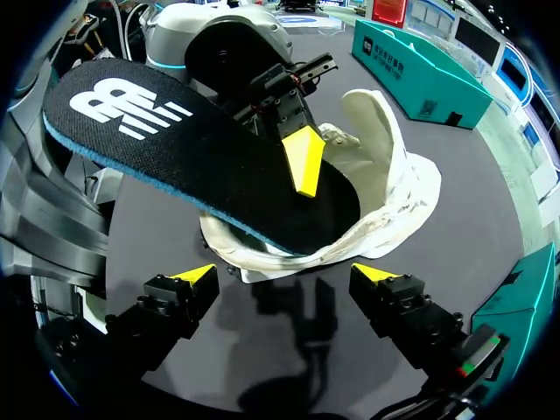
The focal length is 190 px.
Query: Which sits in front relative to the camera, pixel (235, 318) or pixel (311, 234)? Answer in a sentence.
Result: Pixel (311, 234) is closer to the camera.
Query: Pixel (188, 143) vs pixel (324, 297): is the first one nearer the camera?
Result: Yes.
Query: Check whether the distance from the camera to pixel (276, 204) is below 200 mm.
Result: Yes.
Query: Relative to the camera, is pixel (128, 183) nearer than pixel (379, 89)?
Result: Yes.
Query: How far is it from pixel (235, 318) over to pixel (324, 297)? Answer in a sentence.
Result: That's roughly 104 mm.
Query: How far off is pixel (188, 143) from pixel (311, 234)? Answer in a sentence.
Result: It comes to 90 mm.
